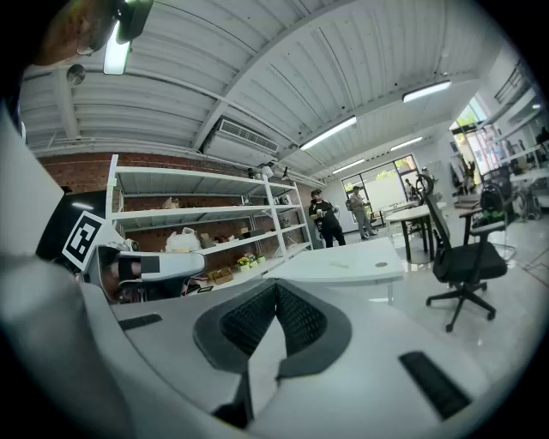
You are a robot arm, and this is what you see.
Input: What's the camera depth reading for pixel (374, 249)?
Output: 2.4 ft
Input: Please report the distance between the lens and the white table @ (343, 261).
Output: 2.3 ft
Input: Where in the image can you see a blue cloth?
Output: blue cloth not found
